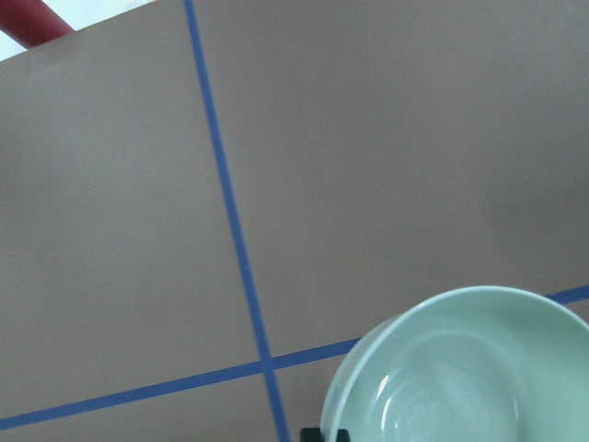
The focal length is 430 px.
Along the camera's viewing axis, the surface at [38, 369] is 40.7 cm out.
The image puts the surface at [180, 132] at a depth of 42.8 cm.
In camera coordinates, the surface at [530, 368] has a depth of 21.2 cm.
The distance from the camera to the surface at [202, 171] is 41.3 cm.
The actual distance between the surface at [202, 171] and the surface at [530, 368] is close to 31.3 cm.
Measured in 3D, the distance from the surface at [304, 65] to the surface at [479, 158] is 18.4 cm.
